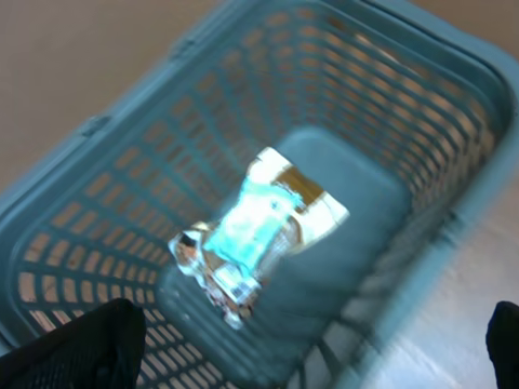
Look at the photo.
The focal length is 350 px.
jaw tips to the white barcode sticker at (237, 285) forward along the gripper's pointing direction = 28.7 cm
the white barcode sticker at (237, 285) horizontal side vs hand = left
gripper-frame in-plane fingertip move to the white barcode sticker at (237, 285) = left: 9.1 cm, down: 23.4 cm
